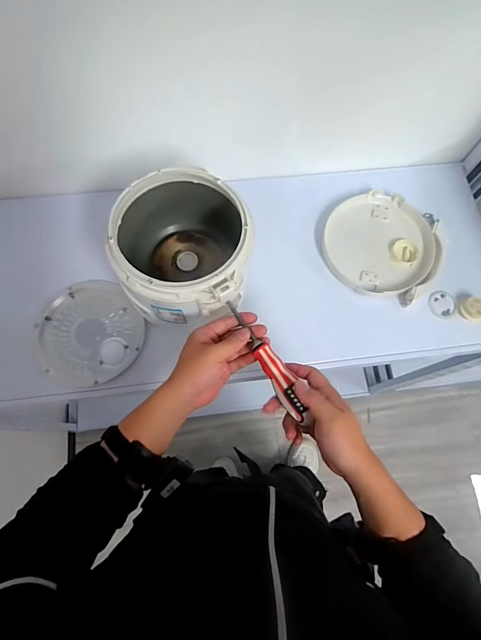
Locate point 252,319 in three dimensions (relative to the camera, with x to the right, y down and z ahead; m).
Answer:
(0.016, 0.000, 0.491)

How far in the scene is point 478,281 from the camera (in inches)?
29.27

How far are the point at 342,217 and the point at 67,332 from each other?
55.3 centimetres

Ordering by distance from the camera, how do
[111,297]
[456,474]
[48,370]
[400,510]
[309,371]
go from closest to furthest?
[400,510] < [309,371] < [48,370] < [111,297] < [456,474]

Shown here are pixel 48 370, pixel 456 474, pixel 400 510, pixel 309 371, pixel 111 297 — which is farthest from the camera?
pixel 456 474

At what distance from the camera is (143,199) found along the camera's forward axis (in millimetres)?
551

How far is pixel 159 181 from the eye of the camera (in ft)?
1.718

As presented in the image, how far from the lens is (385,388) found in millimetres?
1431

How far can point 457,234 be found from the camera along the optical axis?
0.764 metres

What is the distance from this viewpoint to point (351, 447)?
40.8 centimetres

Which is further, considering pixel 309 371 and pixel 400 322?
pixel 400 322

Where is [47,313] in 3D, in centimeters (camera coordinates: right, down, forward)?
(-33.8, -1.1, 64.8)

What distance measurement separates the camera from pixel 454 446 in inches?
60.76

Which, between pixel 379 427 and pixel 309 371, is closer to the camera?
pixel 309 371

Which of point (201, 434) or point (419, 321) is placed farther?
point (201, 434)

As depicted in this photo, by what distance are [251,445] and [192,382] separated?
1.174 m

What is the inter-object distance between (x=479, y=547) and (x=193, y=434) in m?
1.212

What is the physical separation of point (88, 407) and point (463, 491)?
5.087ft

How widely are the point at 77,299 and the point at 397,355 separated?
582mm

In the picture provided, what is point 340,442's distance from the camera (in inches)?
15.94

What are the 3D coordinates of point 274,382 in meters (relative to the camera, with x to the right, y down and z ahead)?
(0.042, 0.077, 0.456)

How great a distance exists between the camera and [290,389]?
439 mm

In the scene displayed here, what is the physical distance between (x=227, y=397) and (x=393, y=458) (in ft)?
2.404
